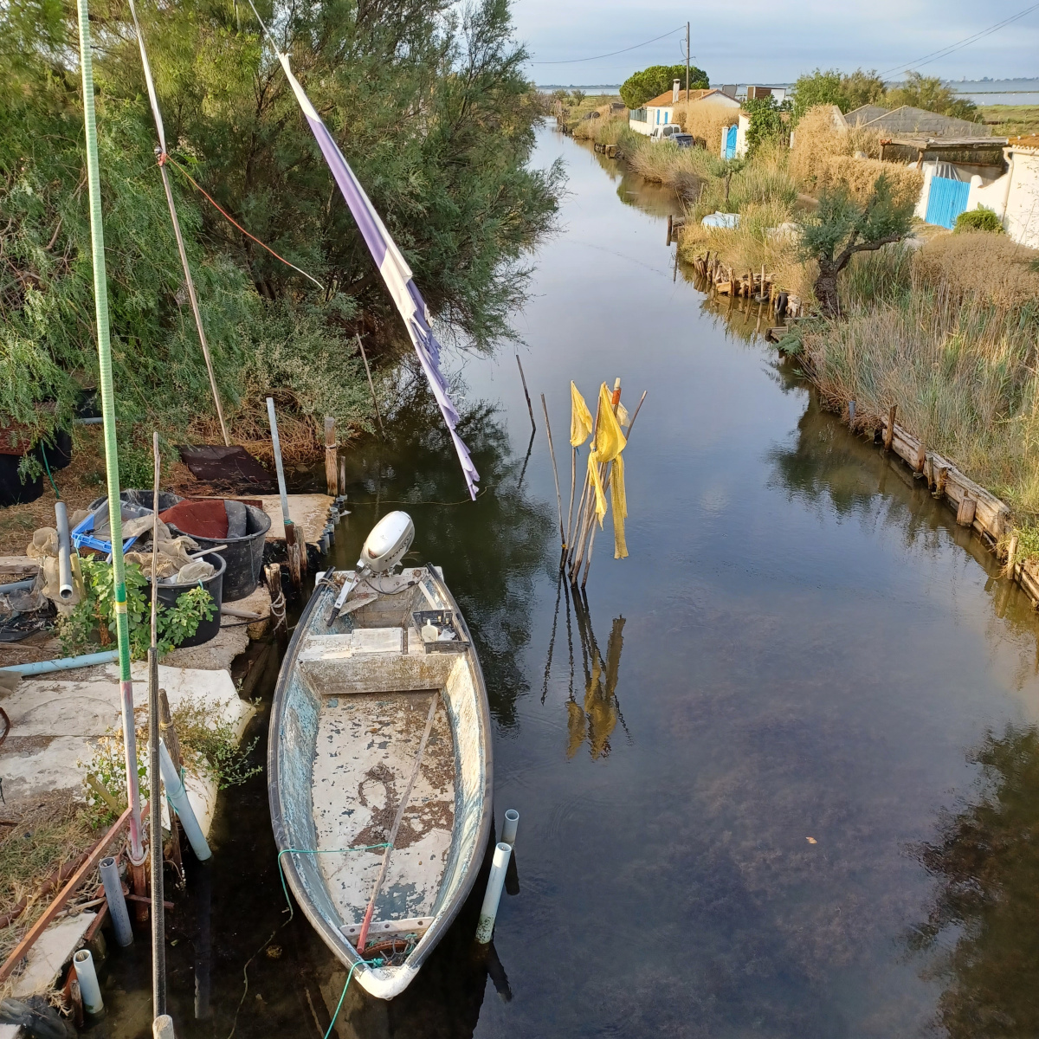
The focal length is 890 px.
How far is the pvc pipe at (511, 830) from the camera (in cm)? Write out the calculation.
Edge pixels: (513, 809), (507, 843)
True span ~ 25.5 cm
Span in pixels = sqrt((513 - 507)**2 + (843 - 809)**2) = 35 px
Distance = focal length * true span / span in pixels = 890 * 25.5 / 35 = 648.4 cm
